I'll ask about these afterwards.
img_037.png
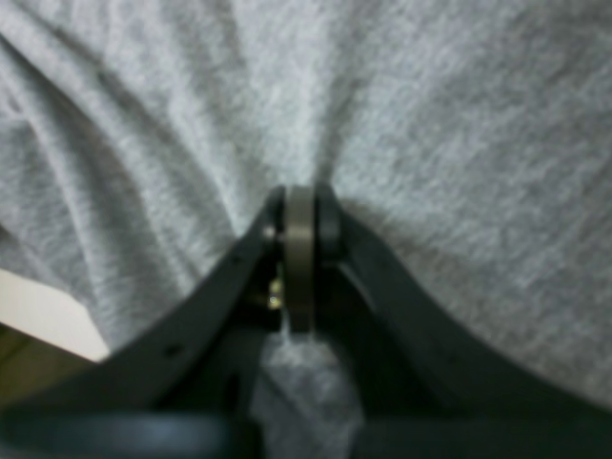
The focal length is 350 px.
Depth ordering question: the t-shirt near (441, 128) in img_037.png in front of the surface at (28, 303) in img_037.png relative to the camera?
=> Yes.
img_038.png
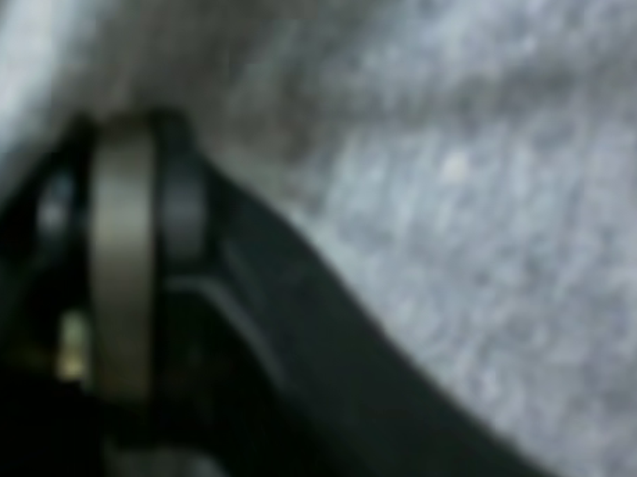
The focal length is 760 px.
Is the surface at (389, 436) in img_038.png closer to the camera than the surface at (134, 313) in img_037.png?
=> Yes.
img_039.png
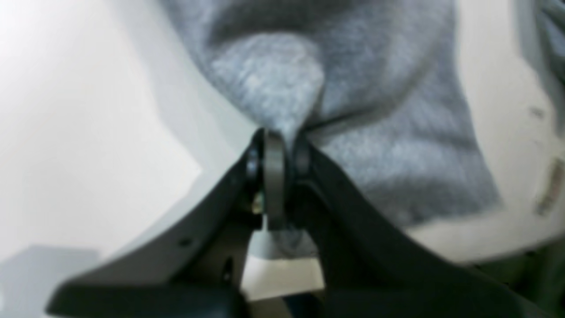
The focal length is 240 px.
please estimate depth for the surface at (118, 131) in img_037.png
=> 0.150 meters.
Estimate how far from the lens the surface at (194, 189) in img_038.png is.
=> 0.090 meters.
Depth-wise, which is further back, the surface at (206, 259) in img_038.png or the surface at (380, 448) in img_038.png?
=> The surface at (206, 259) in img_038.png.
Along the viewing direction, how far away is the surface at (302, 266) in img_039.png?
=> 0.162 meters.
